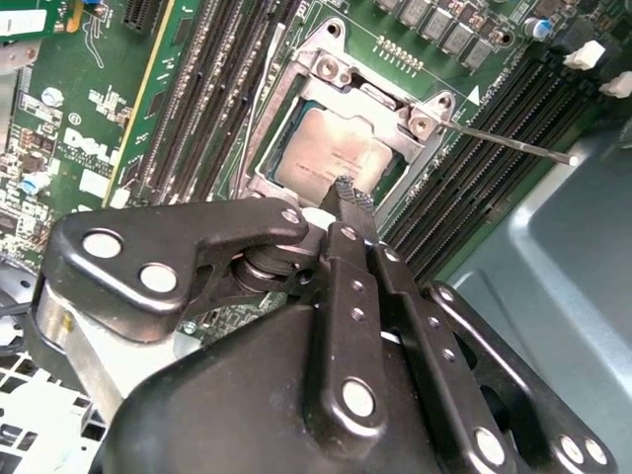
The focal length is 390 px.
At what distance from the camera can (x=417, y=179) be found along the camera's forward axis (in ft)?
0.613

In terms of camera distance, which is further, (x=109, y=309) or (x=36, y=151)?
(x=36, y=151)

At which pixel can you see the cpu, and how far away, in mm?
(325,150), 172 mm

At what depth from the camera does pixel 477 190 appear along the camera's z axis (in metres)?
0.186

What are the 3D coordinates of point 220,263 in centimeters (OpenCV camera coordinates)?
(-2.3, 0.7, 9.6)

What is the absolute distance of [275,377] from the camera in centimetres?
6.8

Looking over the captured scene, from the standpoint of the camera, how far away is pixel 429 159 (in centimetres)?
18.2

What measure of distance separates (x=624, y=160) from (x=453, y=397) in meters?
0.143

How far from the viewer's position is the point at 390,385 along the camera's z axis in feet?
0.255

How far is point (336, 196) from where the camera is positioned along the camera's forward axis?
155 mm

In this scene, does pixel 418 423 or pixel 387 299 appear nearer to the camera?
pixel 418 423

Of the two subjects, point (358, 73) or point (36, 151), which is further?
point (36, 151)

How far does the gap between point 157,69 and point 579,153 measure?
18.2 centimetres

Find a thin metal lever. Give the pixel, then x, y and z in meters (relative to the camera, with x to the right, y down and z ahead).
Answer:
(538, 150), at (0.068, -0.026, 0.118)

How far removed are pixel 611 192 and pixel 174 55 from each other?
17.9 centimetres

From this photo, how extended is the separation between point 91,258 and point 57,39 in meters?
0.139

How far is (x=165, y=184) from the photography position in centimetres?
18.5

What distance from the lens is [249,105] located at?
168 mm

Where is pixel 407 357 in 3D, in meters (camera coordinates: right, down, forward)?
(0.021, 0.027, 0.087)
